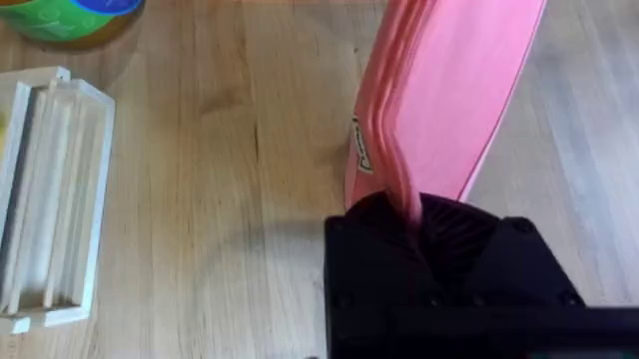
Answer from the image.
d(the white ribbed holder seen at <50, 199>, the colourful cup seen at <69, 15>)	5.8 inches
the colourful cup seen at <69, 15> depth	11.3 inches
Distance (the point at <295, 82>, the point at <490, 234>)	8.8 inches
